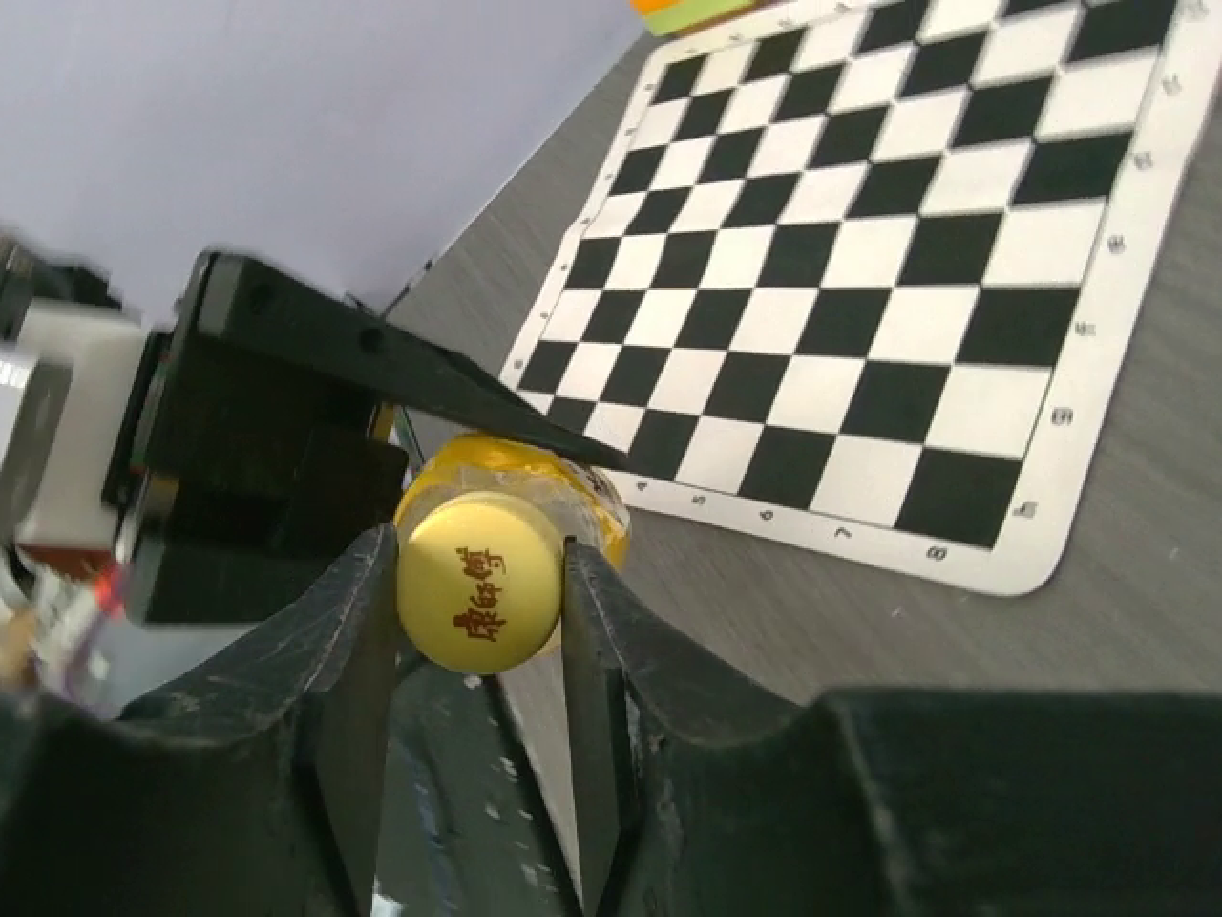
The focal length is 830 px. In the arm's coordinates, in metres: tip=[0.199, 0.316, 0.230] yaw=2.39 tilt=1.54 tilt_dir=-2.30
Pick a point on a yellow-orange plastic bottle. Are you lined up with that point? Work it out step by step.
Yellow-orange plastic bottle: pixel (455, 574)
Where the gripper would land if lowered straight down: (918, 799)
Offset right in the image ≈ 0.014 m, ignoring height (the point only appears left of the landing spot because of the viewpoint)
Offset up in the image ≈ -0.017 m, ignoring height (the point only appears above the landing spot because of the viewpoint)
Image right, in the arm's axes = (cos(yaw), sin(yaw)) = (cos(2.39), sin(2.39)) = (-0.731, 0.683)
Image up, in the arm's axes = (-sin(yaw), cos(yaw)) = (-0.683, -0.731)
Move = offset right × image right + offset up × image up = 0.014 × (-0.731, 0.683) + (-0.017) × (-0.683, -0.731) = (0.001, 0.022) m
Goal = tip + move = (0.199, 0.316) + (0.001, 0.022) = (0.200, 0.338) m
Length of the move = √(0.001² + 0.022²) = 0.022 m
Lined up (within 0.02 m)? 0.022 ≥ 0.02, so no
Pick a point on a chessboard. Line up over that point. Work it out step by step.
Chessboard: pixel (833, 316)
Where the gripper would land if lowered straight down: (918, 799)
Offset right in the image ≈ 0.027 m, ignoring height (the point only appears left of the landing spot because of the viewpoint)
Offset up in the image ≈ 0.210 m
Image right, in the arm's axes = (cos(yaw), sin(yaw)) = (cos(2.39), sin(2.39)) = (-0.731, 0.683)
Image up, in the arm's axes = (-sin(yaw), cos(yaw)) = (-0.683, -0.731)
Move = offset right × image right + offset up × image up = 0.027 × (-0.731, 0.683) + 0.210 × (-0.683, -0.731) = (-0.163, -0.135) m
Goal = tip + move = (0.199, 0.316) + (-0.163, -0.135) = (0.036, 0.181) m
Length of the move = √((-0.163)² + (-0.135)²) = 0.212 m
Already lined up (within 0.02 m)? 0.212 ≥ 0.02, so no
